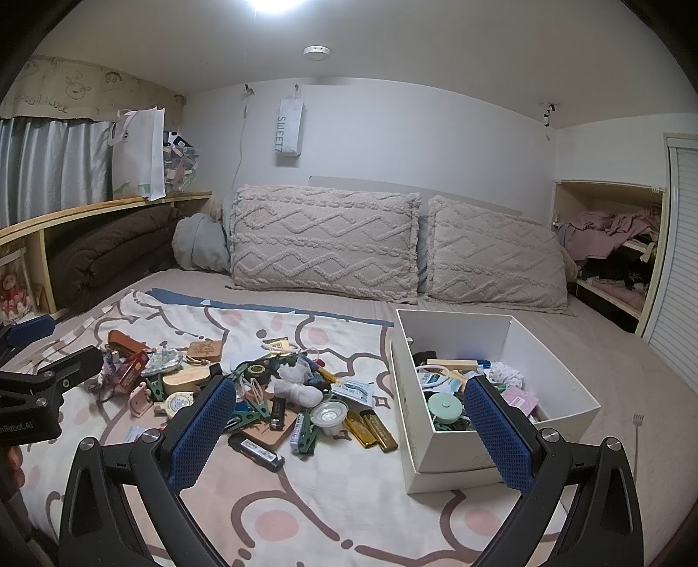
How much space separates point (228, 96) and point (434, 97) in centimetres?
110.5

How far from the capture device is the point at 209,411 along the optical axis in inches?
3.30

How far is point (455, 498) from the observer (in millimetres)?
243

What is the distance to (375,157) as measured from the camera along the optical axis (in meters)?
1.189

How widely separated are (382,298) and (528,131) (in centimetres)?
130.7

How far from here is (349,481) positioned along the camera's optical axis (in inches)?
10.68

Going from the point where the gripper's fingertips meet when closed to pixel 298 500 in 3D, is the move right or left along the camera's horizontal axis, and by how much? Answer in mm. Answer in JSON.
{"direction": "left", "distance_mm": 61}

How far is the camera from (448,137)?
44.17 inches

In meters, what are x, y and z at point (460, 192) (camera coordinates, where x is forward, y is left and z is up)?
(1.230, -0.558, 0.554)

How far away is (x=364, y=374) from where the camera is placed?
490mm

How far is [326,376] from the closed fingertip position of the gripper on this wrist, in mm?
333

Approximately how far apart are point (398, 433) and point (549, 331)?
70.6cm

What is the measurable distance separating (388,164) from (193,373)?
121.7 cm

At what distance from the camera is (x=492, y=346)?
0.521 meters

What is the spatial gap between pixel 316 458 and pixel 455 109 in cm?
152.0

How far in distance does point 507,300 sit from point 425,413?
32.47 inches

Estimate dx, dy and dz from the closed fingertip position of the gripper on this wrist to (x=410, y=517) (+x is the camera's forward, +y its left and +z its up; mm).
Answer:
(93, -64, -206)

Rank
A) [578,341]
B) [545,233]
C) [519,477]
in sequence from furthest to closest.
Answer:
[545,233], [578,341], [519,477]

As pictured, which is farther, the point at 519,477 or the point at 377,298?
the point at 377,298

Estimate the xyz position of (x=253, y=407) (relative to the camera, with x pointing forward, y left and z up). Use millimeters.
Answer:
(350, 142, -155)

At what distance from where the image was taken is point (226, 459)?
27.5 centimetres

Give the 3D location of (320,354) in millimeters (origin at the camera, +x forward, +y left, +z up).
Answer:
(527, 61, -108)

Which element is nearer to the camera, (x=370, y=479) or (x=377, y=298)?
(x=370, y=479)

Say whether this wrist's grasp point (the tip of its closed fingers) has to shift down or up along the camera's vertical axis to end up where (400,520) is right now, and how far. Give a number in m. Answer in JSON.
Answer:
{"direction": "down", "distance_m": 0.206}

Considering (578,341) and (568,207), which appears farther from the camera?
(568,207)

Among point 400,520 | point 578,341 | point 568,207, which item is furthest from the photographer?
point 568,207

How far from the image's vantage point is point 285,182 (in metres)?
1.251
